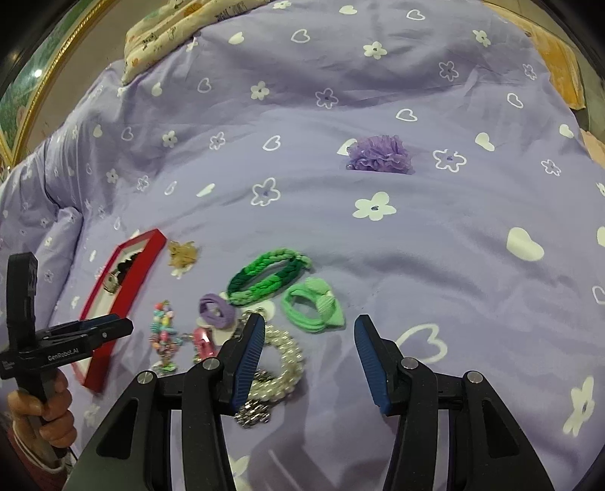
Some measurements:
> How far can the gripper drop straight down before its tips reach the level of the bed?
The tips are 1.6 inches up.
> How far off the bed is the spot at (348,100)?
It's 1.1 inches up.
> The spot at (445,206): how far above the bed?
Its height is 0.0 inches.
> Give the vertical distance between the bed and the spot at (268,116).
Its height is 1.5 inches.
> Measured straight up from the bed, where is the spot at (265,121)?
It's 1.3 inches up.
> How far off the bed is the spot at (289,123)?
Its height is 0.8 inches.
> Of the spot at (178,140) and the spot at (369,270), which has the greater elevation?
The spot at (178,140) is higher.
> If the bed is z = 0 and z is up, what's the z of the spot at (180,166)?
Its height is 1.3 inches.
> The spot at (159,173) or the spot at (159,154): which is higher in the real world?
The spot at (159,154) is higher.
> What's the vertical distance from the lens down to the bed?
The camera is at 6.2 inches.
